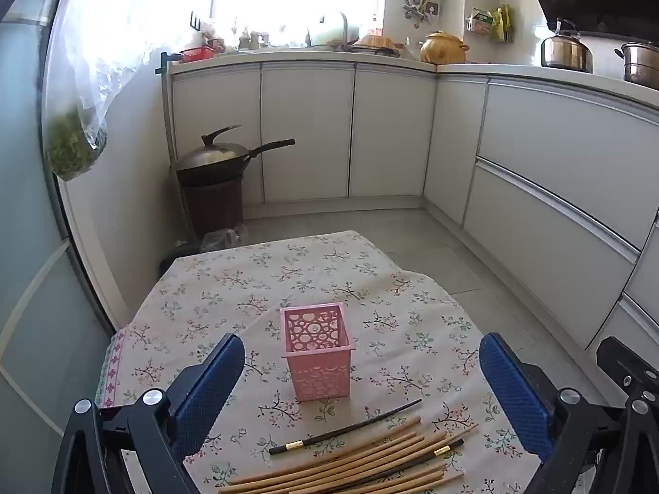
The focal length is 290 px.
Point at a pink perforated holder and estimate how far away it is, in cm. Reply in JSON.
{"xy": [315, 331], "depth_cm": 35.2}
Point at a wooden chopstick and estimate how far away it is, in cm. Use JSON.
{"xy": [411, 421], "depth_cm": 30.9}
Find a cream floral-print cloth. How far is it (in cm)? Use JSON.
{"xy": [416, 342], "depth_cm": 43.2}
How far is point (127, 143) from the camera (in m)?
0.609
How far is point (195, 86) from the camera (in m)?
0.912
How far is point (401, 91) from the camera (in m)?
1.181
